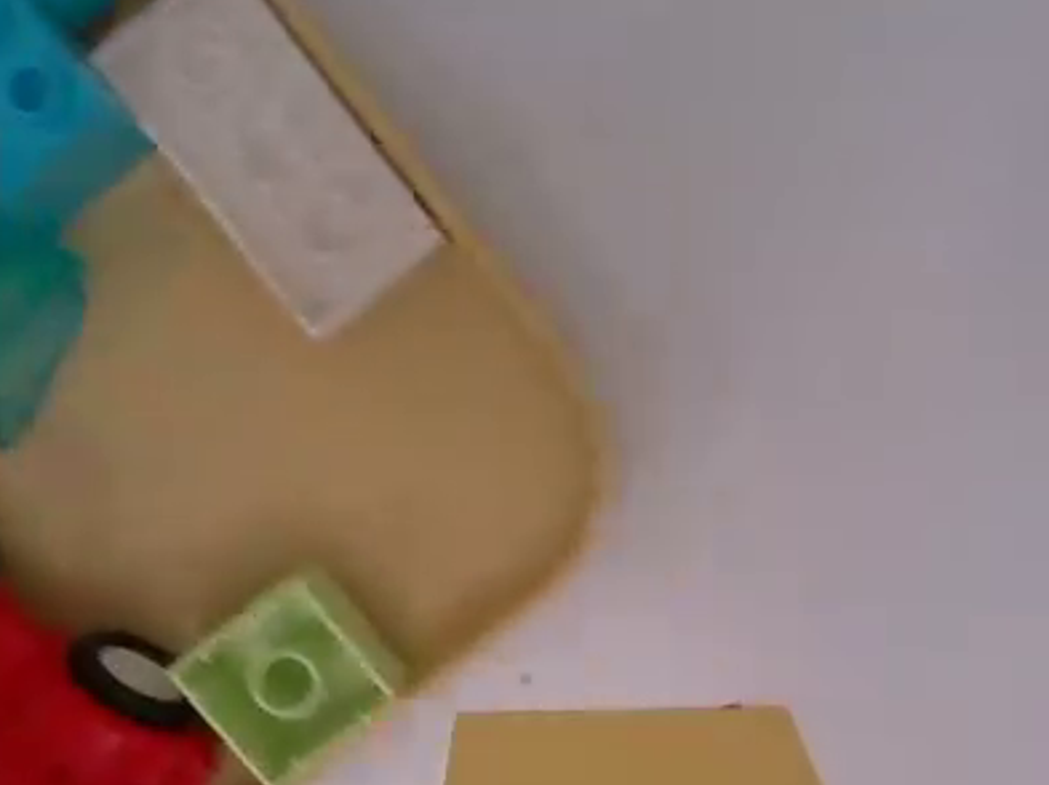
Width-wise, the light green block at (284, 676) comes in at 3.5 cm.
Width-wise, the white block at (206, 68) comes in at 3.1 cm.
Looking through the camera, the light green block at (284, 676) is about 20.4 cm away.
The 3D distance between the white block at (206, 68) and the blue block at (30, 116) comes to 3.3 cm.
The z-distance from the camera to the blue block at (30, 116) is 17.5 cm.
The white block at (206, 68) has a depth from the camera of 19.3 cm.
